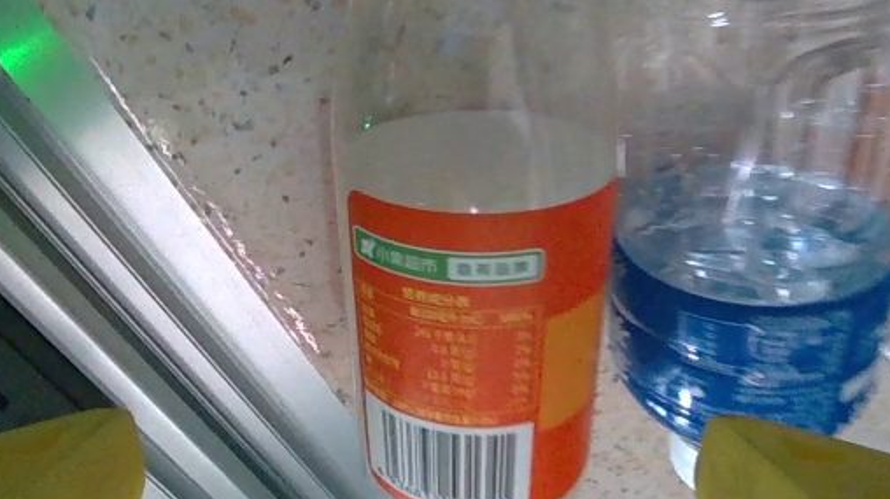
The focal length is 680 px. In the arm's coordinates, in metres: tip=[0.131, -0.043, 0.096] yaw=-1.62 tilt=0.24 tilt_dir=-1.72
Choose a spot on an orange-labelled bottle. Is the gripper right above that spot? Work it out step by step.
Orange-labelled bottle: at (479, 303)
Going straight down, the gripper lands at: (364, 271)
Offset right in the picture ≈ 0.019 m
Offset up in the picture ≈ -0.003 m
Picture right, in the arm's axes = (cos(yaw), sin(yaw)) = (cos(-1.62), sin(-1.62)) = (-0.049, -0.999)
Picture up, in the arm's axes = (-sin(yaw), cos(yaw)) = (0.999, -0.049)
Move = offset right × picture right + offset up × picture up = 0.019 × (-0.049, -0.999) + (-0.003) × (0.999, -0.049) = (-0.004, -0.019) m
New position = tip + move = (0.131, -0.043) + (-0.004, -0.019) = (0.127, -0.062) m
Distance to move = √((-0.004)² + (-0.019)²) = 0.019 m
Lined up (within 0.02 m)? 0.019 < 0.02, so yes
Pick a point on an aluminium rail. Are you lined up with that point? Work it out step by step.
Aluminium rail: at (113, 216)
Going straight down, the gripper lands at: (364, 271)
Offset right in the picture ≈ -0.058 m
Offset up in the picture ≈ -0.017 m (as if seen from straight overhead; perspective puts the point's pixel above the landing spot)
Picture right, in the arm's axes = (cos(yaw), sin(yaw)) = (cos(-1.62), sin(-1.62)) = (-0.049, -0.999)
Picture up, in the arm's axes = (-sin(yaw), cos(yaw)) = (0.999, -0.049)
Move = offset right × picture right + offset up × picture up = -0.058 × (-0.049, -0.999) + (-0.017) × (0.999, -0.049) = (-0.014, 0.059) m
New position = tip + move = (0.131, -0.043) + (-0.014, 0.059) = (0.117, 0.016) m
Distance to move = √((-0.014)² + 0.059²) = 0.061 m
Lined up (within 0.02 m)? 0.061 ≥ 0.02, so no
